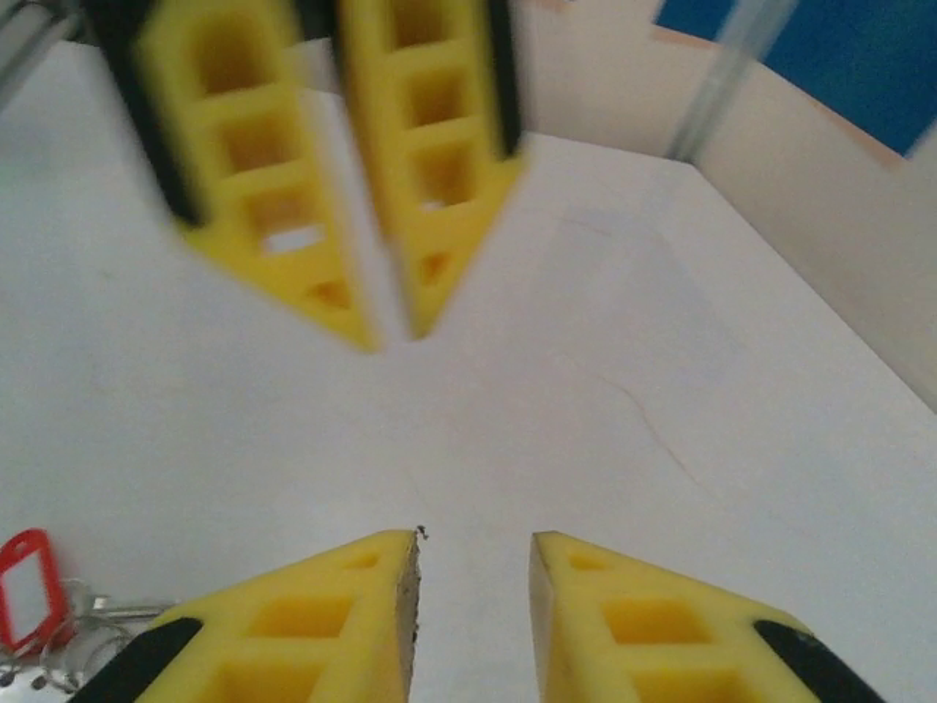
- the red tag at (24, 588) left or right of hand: left
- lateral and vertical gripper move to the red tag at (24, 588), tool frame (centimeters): left: 15.9, down: 9.4
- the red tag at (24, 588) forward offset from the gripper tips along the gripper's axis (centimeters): 7.3
